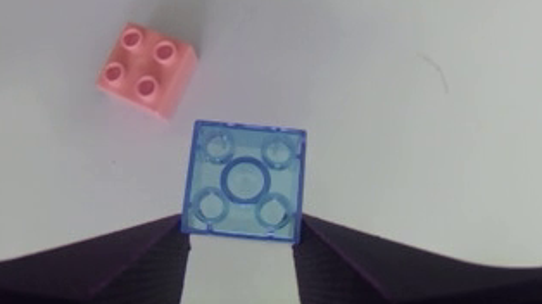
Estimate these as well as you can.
[request] From the viewpoint of this shot, is the small blue brick near (x=247, y=180) under 20 centimeters away? Reply YES or NO.
[reply] YES
[request] How do the surface at (x=194, y=227) and the surface at (x=285, y=49) compare, which is closer to the camera?
[reply] the surface at (x=194, y=227)
[request] Where along the depth axis is the surface at (x=501, y=26), counting from the camera?
[reply] 17.4 centimeters
[request] Compute the depth of the surface at (x=163, y=68) in camera coordinates.
[reply] 15.0 centimeters
[request] Say the depth of the surface at (x=290, y=97).
[reply] 16.8 centimeters
